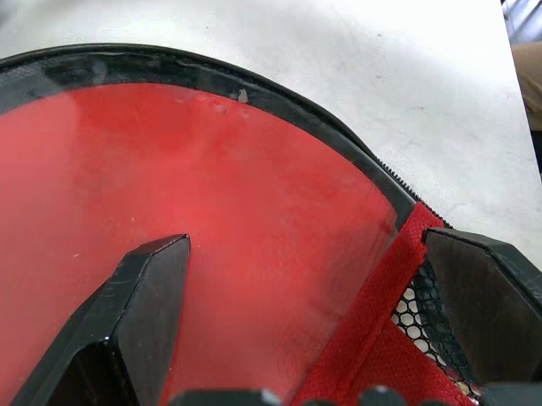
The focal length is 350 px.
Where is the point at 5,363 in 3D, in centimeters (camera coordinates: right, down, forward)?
(-6.2, 3.8, 8.1)

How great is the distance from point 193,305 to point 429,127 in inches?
5.67

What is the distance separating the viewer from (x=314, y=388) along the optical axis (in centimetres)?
9.3

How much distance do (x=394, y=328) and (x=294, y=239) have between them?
3.9cm

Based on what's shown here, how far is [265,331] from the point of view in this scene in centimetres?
10.0

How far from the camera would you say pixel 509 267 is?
6.9cm

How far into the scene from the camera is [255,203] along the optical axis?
118 millimetres

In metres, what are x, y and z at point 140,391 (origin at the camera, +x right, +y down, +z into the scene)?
(-0.025, 0.036, 0.065)

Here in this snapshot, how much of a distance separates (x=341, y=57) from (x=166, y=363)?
0.17 meters

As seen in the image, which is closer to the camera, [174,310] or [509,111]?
[174,310]

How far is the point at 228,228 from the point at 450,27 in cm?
21.6

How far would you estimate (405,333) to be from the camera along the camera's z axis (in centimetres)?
10.0

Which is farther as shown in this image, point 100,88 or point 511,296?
point 100,88

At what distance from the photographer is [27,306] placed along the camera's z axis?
0.09 meters

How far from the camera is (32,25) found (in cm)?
15.5

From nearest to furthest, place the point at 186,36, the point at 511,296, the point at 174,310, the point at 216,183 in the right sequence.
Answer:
the point at 511,296 → the point at 174,310 → the point at 216,183 → the point at 186,36

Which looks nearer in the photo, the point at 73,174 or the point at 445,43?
the point at 73,174

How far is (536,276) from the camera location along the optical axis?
0.07m

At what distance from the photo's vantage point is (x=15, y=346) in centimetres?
8.3

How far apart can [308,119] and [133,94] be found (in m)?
0.07

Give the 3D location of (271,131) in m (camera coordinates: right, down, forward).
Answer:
(0.000, -0.027, 0.133)

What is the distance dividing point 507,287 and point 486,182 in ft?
0.36

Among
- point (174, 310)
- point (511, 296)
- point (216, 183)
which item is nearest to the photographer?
point (511, 296)
